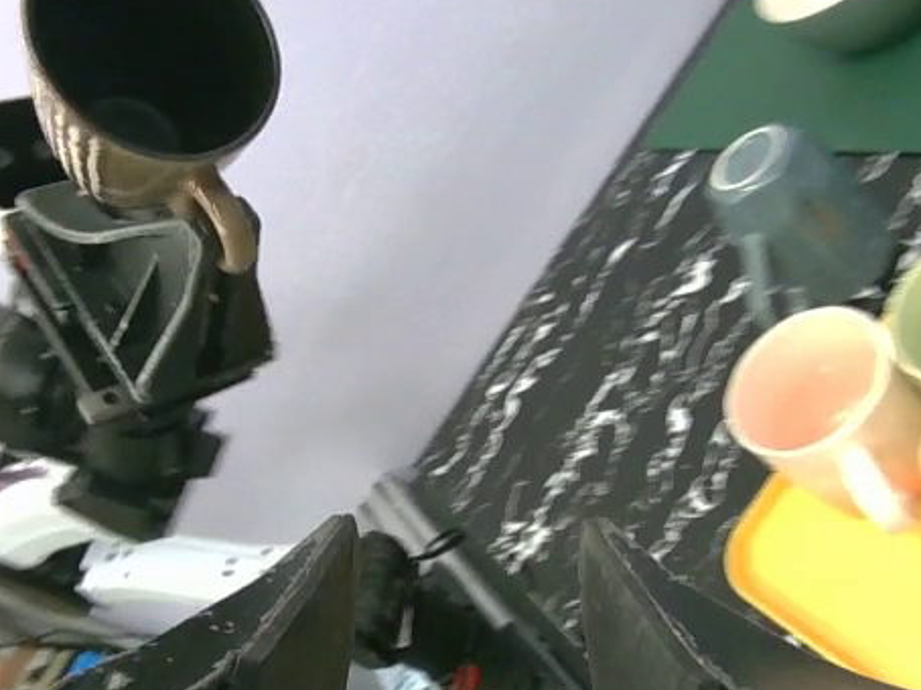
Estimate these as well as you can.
<question>In an image editor, if I drag the pink mug horizontally until it overlaps the gripper, which direction, right or left, do I drag?</question>
<answer>Left.</answer>
<question>Splitting the image down the middle and listing items per half, on which half's list, right or left, does the pink mug not appear?</question>
<answer>Left.</answer>
